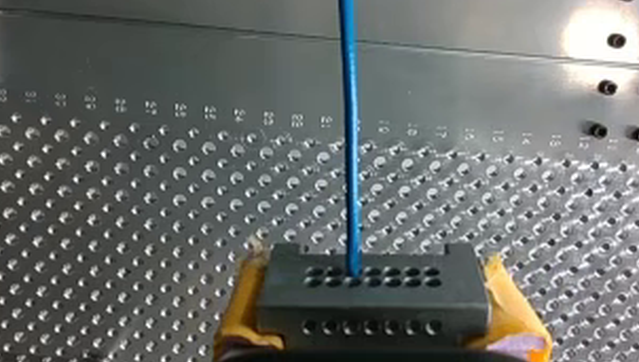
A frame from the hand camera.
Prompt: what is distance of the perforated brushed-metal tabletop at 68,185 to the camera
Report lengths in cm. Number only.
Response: 46.2

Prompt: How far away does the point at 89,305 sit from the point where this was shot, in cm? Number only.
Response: 49.0

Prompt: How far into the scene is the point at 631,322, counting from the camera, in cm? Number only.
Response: 47.1

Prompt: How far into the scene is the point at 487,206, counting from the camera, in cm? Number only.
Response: 45.0

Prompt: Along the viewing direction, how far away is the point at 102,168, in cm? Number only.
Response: 45.7

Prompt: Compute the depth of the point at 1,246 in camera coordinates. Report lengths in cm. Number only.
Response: 47.9

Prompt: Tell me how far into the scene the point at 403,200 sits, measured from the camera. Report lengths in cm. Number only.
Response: 45.2

